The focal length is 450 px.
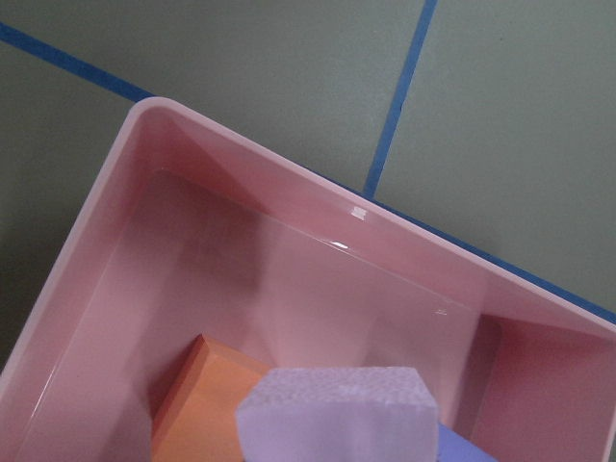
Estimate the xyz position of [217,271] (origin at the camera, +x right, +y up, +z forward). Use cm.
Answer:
(-6.1, -2.6, 30.0)

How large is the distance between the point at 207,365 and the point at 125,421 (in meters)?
0.087

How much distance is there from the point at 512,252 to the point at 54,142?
357 mm

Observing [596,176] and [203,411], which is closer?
[203,411]

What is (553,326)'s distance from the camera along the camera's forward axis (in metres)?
0.322

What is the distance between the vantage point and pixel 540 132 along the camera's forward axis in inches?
15.77

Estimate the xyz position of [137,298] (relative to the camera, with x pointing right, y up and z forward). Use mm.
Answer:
(-108, -42, 283)

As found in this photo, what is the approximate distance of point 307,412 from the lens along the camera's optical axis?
0.115 m

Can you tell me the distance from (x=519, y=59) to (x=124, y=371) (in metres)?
0.404

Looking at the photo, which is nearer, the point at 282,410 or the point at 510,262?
the point at 282,410

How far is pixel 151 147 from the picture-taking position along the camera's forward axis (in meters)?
0.244

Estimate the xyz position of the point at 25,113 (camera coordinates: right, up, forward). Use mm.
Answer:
(-171, 73, 269)

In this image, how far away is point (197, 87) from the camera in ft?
0.996

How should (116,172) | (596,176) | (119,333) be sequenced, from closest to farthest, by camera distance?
(116,172) < (119,333) < (596,176)

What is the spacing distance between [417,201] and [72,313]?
0.829 ft

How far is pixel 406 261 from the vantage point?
298mm

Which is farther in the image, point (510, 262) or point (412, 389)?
point (510, 262)

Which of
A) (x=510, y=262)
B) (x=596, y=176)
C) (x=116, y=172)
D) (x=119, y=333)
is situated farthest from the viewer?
(x=596, y=176)

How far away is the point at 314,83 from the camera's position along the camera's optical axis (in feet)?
1.088

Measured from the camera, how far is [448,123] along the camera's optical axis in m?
0.369

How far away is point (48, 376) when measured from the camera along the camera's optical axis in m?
0.263

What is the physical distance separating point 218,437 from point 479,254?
9.93 inches

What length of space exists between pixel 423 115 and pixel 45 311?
298mm
